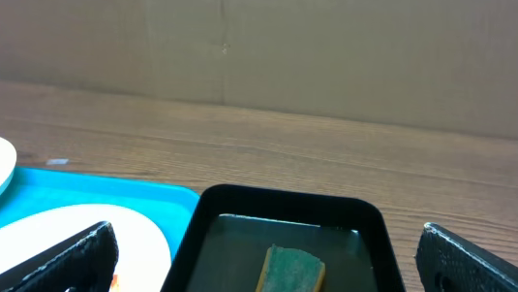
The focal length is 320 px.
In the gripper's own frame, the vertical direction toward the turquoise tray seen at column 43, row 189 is down.
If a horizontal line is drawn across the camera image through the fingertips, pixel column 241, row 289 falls below it.
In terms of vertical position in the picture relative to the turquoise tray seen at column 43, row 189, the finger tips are further down.
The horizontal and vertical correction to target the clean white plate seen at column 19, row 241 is 0.230 m left and 0.149 m down.
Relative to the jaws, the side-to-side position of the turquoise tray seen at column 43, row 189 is 0.270 m left.
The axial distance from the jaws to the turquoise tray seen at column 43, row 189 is 0.235 m.
